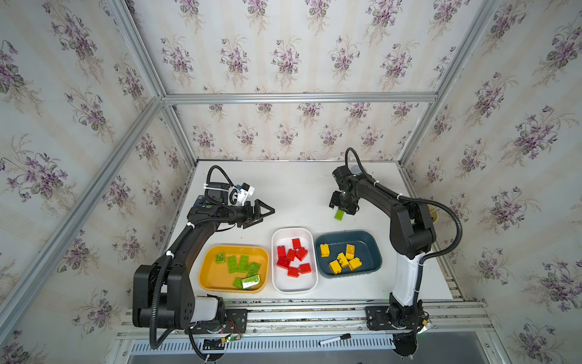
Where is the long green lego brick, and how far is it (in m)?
(232, 260), 0.866 m
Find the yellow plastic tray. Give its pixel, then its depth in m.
(214, 276), 0.833 m
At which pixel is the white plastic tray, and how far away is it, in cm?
(294, 249), 89.9 cm
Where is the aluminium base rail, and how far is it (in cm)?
(325, 330), 73.3 cm
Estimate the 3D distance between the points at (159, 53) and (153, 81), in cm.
11.6
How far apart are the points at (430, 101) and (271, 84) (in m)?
0.725
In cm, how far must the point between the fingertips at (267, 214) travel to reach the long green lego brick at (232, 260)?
24.6
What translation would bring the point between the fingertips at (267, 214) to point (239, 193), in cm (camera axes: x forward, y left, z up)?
-2.4, 9.5, 7.9
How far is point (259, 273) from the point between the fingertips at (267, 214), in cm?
23.2
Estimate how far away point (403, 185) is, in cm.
116.4
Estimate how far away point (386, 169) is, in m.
1.231
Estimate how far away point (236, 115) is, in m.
1.102
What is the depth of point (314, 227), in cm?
98.3
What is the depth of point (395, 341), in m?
0.713
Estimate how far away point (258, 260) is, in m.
0.878
